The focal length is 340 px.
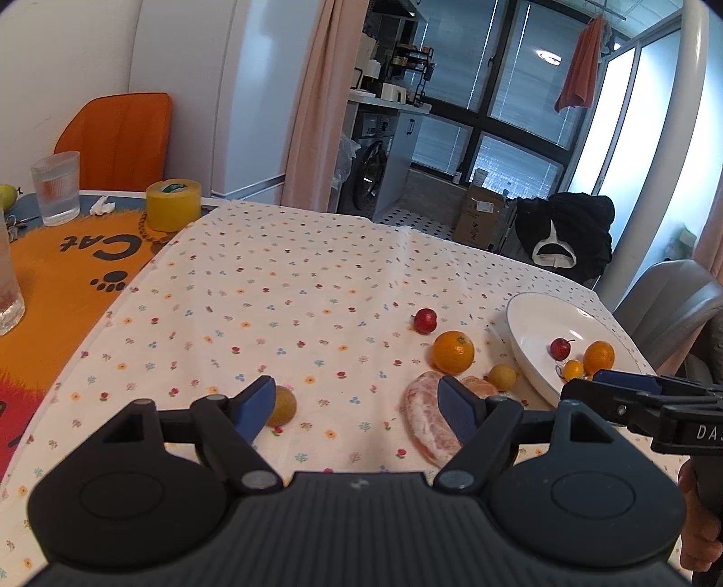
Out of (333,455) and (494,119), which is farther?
(494,119)

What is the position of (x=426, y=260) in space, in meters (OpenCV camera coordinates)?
(0.097, -0.058, 0.467)

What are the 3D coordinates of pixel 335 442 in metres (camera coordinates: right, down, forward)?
(-0.016, 0.095, 0.215)

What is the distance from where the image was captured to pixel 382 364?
0.285m

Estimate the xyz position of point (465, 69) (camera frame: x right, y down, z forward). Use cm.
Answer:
(89.4, -193.5, 220.3)

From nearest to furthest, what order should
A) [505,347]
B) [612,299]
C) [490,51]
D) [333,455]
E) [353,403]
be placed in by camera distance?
1. [333,455]
2. [353,403]
3. [505,347]
4. [612,299]
5. [490,51]

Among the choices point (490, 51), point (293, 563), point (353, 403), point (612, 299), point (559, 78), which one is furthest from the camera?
point (490, 51)

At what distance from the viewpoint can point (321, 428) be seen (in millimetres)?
222

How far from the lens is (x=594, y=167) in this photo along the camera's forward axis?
161.0cm

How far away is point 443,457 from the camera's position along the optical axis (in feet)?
0.679

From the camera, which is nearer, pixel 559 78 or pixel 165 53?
pixel 165 53

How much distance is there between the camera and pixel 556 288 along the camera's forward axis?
511 millimetres

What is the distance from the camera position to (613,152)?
4.533ft

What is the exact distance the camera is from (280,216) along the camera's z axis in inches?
19.01

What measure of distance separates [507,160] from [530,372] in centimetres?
275.2

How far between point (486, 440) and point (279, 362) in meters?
0.210

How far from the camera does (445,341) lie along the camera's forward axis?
0.940 feet

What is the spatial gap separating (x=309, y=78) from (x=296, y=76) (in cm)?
5.8

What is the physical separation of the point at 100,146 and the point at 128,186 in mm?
201

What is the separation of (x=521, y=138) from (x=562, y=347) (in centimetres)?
262.8

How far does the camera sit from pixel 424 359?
0.303 metres

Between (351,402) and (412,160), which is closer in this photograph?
(351,402)

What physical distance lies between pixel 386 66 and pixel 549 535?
9.843 feet
